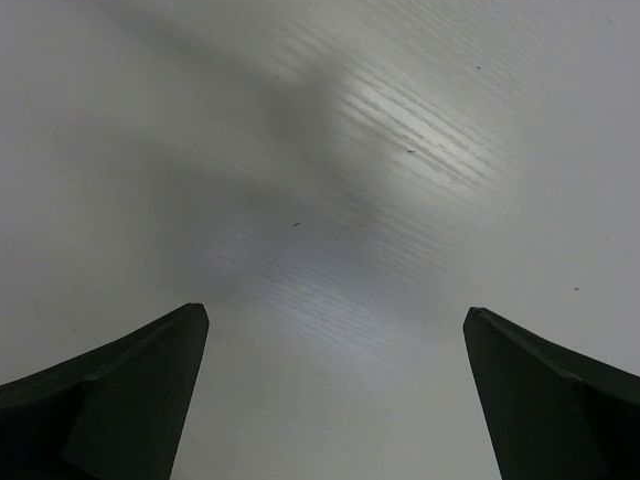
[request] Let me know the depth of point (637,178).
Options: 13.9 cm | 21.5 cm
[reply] 21.5 cm
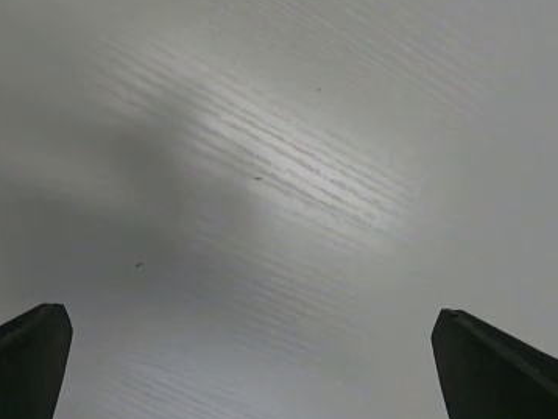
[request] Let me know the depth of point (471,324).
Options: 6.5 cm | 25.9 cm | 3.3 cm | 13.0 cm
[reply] 13.0 cm
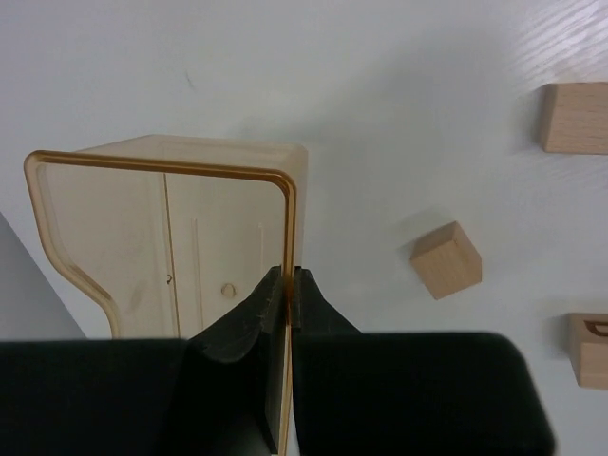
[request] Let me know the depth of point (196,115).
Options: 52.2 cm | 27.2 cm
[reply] 27.2 cm
